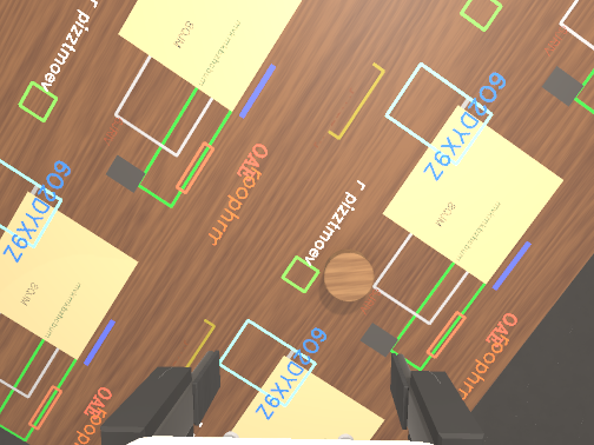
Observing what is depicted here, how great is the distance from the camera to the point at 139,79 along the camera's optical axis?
39.6 centimetres

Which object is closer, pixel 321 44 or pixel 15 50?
pixel 321 44

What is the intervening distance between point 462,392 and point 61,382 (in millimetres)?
531

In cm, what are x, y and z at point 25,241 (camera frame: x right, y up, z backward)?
(-34.1, -2.5, -43.1)

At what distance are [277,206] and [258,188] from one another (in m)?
0.03

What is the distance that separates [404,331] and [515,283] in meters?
0.15

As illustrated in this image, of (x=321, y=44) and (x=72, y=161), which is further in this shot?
(x=72, y=161)

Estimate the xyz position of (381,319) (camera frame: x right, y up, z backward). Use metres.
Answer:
(0.111, -0.126, -0.394)

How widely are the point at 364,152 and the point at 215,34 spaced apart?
0.740ft

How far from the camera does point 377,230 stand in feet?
1.26

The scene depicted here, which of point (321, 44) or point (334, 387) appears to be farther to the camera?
point (334, 387)

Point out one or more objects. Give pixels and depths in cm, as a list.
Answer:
- cylinder [348,276]: 36.6 cm

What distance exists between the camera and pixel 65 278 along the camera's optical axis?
0.43 meters

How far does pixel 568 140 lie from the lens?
0.35 m

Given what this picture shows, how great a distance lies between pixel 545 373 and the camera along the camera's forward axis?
999mm

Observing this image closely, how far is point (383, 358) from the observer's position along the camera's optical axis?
1.309 feet

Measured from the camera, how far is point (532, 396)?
3.318 feet

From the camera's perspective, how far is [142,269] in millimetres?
420
